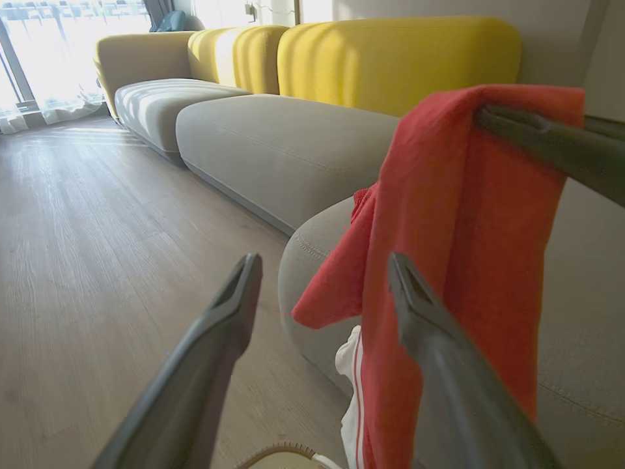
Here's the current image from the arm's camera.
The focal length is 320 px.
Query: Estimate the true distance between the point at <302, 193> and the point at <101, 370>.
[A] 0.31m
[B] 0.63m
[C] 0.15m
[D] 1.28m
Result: B
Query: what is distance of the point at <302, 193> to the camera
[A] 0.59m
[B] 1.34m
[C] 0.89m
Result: C
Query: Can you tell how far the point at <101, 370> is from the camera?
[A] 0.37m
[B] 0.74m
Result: B
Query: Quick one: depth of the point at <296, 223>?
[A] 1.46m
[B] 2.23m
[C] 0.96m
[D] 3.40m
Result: C
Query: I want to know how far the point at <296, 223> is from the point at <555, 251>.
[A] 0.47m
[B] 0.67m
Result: B
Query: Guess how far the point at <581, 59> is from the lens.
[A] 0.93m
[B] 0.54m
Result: A
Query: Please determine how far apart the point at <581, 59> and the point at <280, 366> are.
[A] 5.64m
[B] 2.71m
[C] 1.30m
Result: C
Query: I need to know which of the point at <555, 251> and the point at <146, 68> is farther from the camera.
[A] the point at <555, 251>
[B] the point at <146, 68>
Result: B
